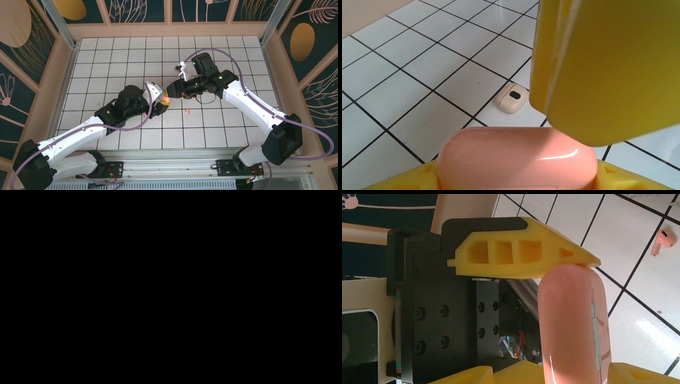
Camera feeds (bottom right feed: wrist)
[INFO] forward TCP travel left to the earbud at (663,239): 8.4 inches
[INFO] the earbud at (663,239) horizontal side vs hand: right
